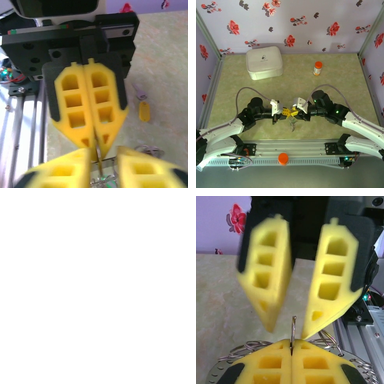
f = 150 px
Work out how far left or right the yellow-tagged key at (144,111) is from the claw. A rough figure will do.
right 9 cm
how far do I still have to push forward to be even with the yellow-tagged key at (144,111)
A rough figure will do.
22 cm
